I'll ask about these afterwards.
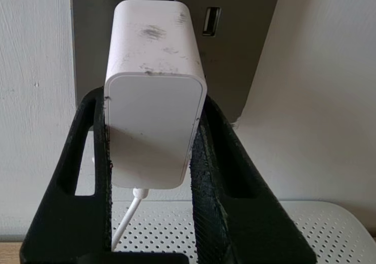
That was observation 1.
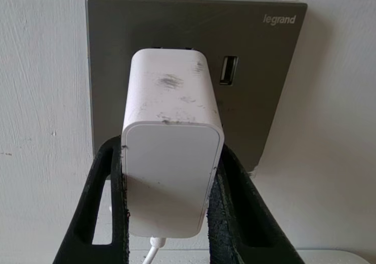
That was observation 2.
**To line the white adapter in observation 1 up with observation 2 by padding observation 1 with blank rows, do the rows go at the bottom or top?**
top

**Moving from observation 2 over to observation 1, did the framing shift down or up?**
down

